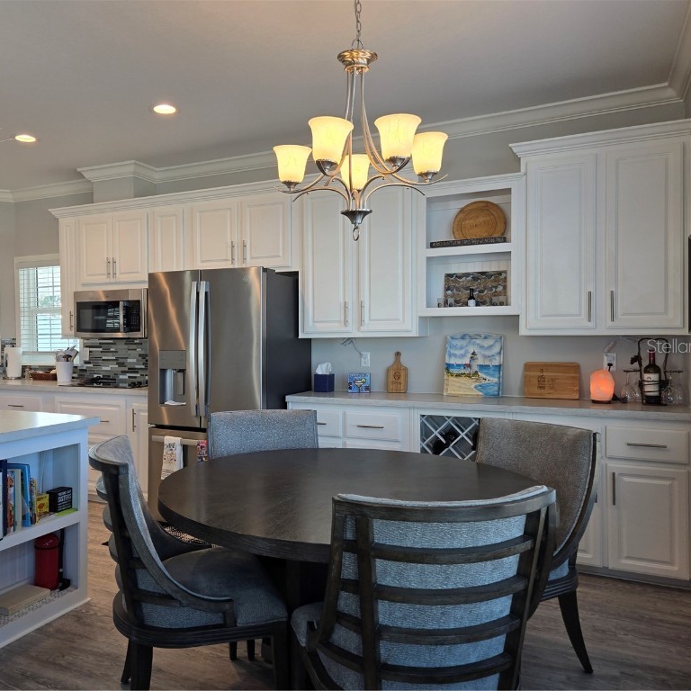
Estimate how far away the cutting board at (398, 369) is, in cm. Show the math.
Endpoints: (398, 351), (397, 393)
True span ≈ 30.1 cm
Span in the image = √((398 − 397)² + (393 − 351)²) = 42 px
Focal length ≈ 610 px
Distance = focal length × true span / span in the image = 610 × 30.1 / 42 = 437.2 cm
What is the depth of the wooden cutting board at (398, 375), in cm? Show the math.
Endpoints: (396, 351), (396, 393)
True span ≈ 29.7 cm
Span in the image = 393 − 351 = 42 px
Distance = focal length × true span / span in the image = 610 × 29.7 / 42 = 431.4 cm
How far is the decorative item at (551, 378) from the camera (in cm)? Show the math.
Endpoints: (523, 380), (580, 380)
True span ≈ 35.7 cm
Span in the image = 580 − 523 = 57 px
Distance = focal length × true span / span in the image = 610 × 35.7 / 57 = 382.1 cm
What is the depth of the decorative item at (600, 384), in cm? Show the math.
Endpoints: (602, 368), (602, 403)
True span ≈ 20.4 cm
Span in the image = 403 − 368 = 35 px
Distance = focal length × true span / span in the image = 610 × 20.4 / 35 = 355.5 cm
